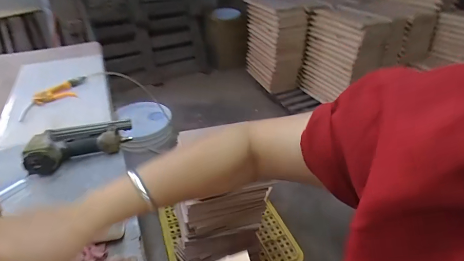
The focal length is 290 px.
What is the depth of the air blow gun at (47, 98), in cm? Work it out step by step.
Edge pixels: (18, 120), (86, 77)
Real span ≈ 26.5 cm
Apparent span = √((86 − 18)² + (120 − 77)²) = 80 px
Depth = focal length × real span ÷ apparent span = 290 × 26.5 ÷ 80 = 96.1 cm
